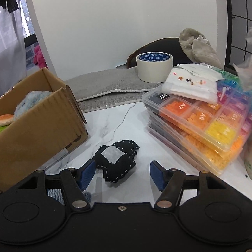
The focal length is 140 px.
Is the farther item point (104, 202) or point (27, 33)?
point (27, 33)

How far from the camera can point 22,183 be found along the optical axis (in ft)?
0.203

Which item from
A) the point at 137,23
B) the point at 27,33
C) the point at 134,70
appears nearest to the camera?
the point at 134,70

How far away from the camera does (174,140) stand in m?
0.178

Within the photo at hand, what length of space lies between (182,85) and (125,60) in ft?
2.364

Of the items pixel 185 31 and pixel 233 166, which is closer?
pixel 233 166

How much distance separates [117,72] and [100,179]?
0.288 m

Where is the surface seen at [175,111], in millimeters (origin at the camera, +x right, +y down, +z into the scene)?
(58, -17, 162)

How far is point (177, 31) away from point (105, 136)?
2.404ft

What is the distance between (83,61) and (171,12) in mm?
542

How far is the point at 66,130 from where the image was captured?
0.589 ft

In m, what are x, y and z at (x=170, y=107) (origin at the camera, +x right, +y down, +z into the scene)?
(0.053, -0.022, 0.168)

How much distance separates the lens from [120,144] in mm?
195

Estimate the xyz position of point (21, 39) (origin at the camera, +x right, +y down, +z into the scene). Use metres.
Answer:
(-1.248, -1.047, 1.153)

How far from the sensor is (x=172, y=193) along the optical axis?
6.4 centimetres

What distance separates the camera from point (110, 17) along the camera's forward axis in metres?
0.603

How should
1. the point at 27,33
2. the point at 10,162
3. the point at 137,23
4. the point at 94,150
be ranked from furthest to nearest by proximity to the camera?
the point at 27,33 > the point at 137,23 > the point at 94,150 > the point at 10,162

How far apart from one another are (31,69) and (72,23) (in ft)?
3.983

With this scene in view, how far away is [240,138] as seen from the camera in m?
0.128

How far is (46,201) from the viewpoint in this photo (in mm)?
51

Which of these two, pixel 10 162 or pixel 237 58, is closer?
pixel 10 162

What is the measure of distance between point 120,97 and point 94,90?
0.069 meters

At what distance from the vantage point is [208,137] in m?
0.128
